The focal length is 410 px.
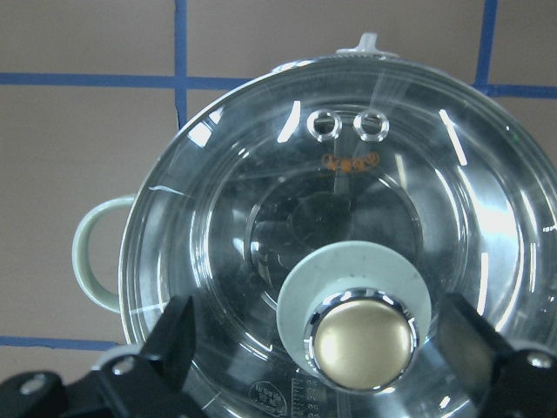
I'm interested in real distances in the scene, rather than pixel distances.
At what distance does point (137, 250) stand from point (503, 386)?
7.10 inches

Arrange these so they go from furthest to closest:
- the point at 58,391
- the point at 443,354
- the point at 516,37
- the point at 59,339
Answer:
the point at 59,339, the point at 516,37, the point at 443,354, the point at 58,391

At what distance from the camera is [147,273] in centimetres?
22.4

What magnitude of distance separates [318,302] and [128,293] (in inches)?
4.43

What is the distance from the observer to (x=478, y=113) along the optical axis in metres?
0.198

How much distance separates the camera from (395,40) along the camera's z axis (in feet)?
1.051

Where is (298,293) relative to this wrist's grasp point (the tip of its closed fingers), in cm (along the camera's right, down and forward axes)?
(-0.6, -0.1, 1.9)

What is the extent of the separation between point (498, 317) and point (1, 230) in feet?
1.301

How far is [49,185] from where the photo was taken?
0.350 meters

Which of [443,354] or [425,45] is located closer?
[443,354]

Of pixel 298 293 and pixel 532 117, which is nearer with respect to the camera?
pixel 298 293

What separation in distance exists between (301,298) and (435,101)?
117 millimetres

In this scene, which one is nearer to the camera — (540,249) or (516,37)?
(540,249)

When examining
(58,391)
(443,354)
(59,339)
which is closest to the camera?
(58,391)

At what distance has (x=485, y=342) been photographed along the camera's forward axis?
110 mm

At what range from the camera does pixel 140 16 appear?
0.324 metres

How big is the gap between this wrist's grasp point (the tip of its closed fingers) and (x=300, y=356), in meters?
0.036

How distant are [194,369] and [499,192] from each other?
200mm

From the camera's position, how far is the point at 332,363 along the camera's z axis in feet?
0.514

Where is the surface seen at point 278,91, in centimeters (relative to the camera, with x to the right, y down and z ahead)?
(-0.4, -5.8, 20.5)

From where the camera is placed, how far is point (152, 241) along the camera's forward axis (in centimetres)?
22.1

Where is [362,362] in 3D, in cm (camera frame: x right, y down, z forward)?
(2.9, 5.9, 15.6)

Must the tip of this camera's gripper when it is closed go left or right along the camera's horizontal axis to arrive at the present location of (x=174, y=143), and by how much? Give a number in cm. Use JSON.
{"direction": "left", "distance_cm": 6.7}

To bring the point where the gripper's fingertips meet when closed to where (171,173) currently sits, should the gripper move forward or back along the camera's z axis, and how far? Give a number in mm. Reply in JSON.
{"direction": "forward", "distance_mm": 53}

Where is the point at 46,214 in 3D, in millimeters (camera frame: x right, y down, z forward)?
(-209, 6, 354)

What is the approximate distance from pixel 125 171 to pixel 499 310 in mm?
296

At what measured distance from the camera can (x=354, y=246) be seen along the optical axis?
0.575ft
